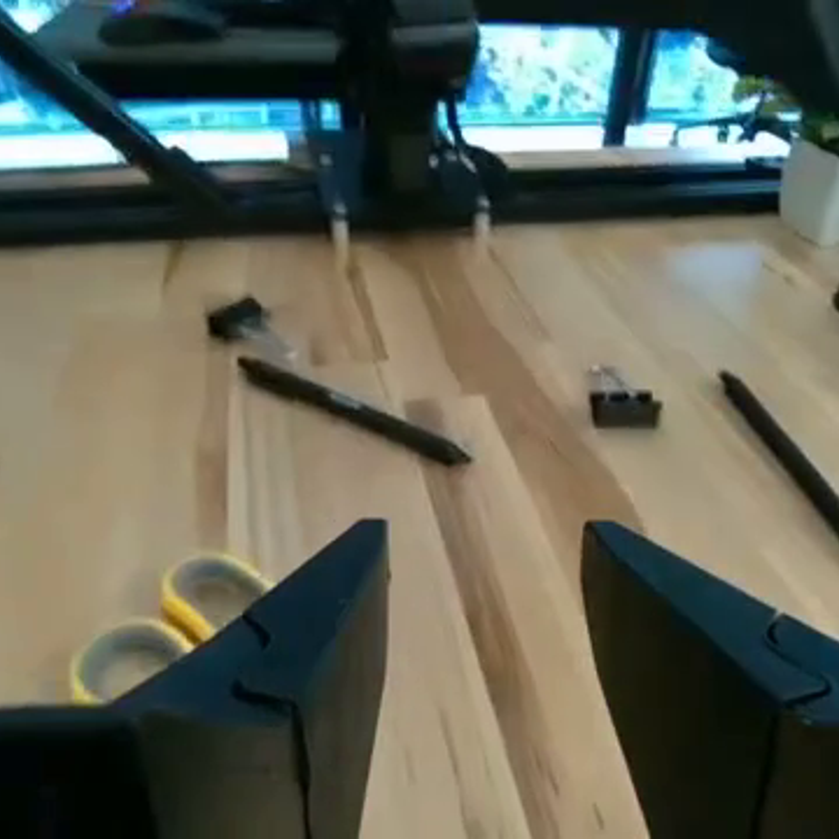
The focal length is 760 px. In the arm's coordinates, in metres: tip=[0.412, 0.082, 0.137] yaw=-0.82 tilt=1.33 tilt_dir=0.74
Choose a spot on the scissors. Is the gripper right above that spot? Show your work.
Scissors: pixel (168, 630)
Where the gripper would land: below the picture
Offset right in the picture ≈ -0.097 m
Offset up in the picture ≈ 0.094 m
Picture right, in the arm's axes = (cos(yaw), sin(yaw)) = (cos(-0.82), sin(-0.82)) = (0.682, -0.731)
Picture up, in the arm's axes = (-sin(yaw), cos(yaw)) = (0.731, 0.682)
Move = offset right · picture right + offset up · picture up = -0.097 · (0.682, -0.731) + 0.094 · (0.731, 0.682) = (0.003, 0.135) m
New position = tip + move = (0.412, 0.082) + (0.003, 0.135) = (0.415, 0.217) m
Length of the move = √(0.003² + 0.135²) = 0.135 m
Lined up (within 0.02 m)? 0.135 ≥ 0.02, so no
